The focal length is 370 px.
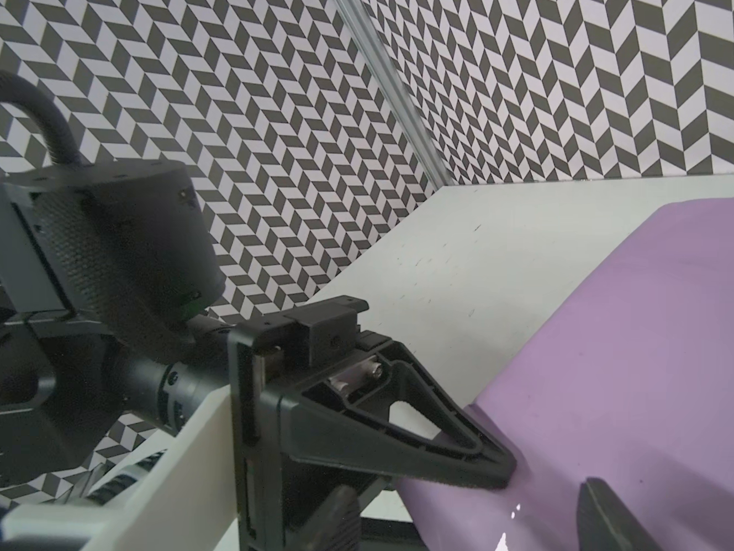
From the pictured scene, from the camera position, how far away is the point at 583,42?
13.42 inches

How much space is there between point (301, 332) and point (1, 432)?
13.1 centimetres

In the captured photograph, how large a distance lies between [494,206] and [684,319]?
1.372ft

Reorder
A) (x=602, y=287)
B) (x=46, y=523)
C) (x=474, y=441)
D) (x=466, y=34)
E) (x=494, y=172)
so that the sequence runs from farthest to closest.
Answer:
(x=494, y=172), (x=466, y=34), (x=602, y=287), (x=474, y=441), (x=46, y=523)

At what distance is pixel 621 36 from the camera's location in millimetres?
308

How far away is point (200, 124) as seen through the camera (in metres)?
0.633

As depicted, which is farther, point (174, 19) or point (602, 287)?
point (174, 19)

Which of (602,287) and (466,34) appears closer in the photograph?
(602,287)

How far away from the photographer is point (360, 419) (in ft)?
0.453

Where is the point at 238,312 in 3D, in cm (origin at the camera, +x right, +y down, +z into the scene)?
(-22.6, 6.4, 72.4)

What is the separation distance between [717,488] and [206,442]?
6.09 inches

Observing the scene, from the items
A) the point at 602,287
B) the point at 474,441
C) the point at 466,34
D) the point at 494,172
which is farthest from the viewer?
the point at 494,172

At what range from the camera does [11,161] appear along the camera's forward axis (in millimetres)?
580

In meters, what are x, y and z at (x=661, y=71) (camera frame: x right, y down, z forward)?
(0.262, -0.171, 0.295)

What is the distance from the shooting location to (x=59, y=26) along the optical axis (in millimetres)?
551

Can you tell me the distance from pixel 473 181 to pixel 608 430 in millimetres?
558

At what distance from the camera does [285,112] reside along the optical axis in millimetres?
669

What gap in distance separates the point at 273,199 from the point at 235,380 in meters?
0.591

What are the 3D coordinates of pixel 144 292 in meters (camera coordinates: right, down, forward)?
(-0.082, 0.006, 0.156)

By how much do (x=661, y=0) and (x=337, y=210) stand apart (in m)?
0.558

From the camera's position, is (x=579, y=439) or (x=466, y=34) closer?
(x=579, y=439)

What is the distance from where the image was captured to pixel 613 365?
0.133 m

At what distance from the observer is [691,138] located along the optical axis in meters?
0.301
